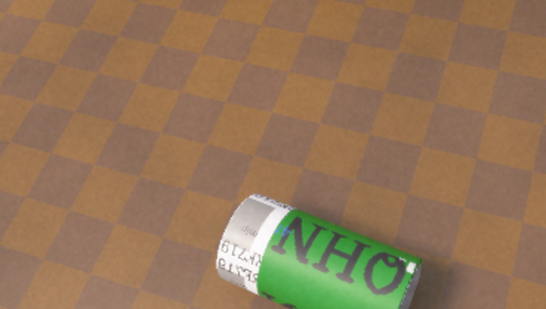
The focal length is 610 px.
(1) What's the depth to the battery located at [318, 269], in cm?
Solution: 15.3 cm.
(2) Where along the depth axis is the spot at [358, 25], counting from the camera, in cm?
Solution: 22.1 cm.
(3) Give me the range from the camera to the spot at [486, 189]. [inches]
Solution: 7.2 in.
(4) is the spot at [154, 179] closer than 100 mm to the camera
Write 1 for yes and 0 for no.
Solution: 0
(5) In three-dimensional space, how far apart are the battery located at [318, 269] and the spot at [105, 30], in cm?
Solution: 13.8 cm.
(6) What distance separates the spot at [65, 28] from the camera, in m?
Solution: 0.245 m.
